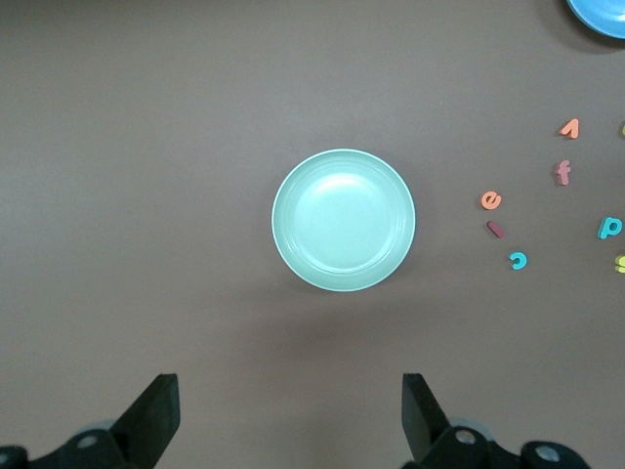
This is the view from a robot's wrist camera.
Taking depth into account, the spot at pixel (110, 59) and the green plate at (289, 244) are 365 millimetres apart.
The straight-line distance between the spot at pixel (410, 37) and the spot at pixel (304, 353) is 475 millimetres.
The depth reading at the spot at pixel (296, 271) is 538 millimetres.
